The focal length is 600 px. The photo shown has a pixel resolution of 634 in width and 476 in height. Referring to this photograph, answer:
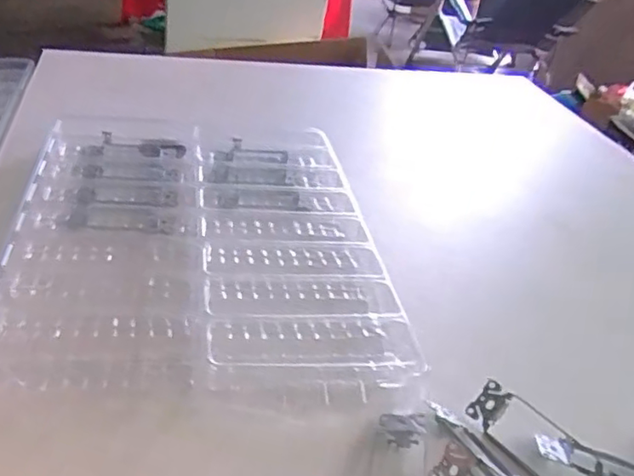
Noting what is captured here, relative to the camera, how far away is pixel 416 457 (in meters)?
0.43

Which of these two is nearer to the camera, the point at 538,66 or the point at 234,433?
the point at 234,433

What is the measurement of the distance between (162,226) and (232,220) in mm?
73

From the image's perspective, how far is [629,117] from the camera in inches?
88.29

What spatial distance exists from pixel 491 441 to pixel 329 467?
0.402ft

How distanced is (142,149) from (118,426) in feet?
1.32

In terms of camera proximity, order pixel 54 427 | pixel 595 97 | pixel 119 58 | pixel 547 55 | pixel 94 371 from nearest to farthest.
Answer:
pixel 54 427 < pixel 94 371 < pixel 119 58 < pixel 595 97 < pixel 547 55

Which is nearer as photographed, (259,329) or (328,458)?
(328,458)

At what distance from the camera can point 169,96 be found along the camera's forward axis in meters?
0.97

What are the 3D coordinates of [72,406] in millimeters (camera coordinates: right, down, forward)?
(-173, 120, 416)

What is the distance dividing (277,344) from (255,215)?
18.0 cm

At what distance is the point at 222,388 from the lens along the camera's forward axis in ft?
1.49

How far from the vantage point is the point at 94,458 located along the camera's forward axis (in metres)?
0.39

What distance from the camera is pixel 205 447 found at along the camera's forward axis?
413mm

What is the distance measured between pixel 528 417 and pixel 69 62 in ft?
2.91

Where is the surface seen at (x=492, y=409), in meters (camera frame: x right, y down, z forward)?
(0.129, 0.127, 0.463)

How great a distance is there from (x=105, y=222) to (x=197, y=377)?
0.22 metres

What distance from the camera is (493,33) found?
2.48m

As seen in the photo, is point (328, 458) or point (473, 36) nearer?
point (328, 458)

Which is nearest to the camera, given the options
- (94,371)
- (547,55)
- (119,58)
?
(94,371)

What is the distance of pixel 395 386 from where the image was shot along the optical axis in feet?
1.54

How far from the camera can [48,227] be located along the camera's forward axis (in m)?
0.58

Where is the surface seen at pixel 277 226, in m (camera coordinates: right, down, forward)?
(-0.043, -0.013, 0.640)
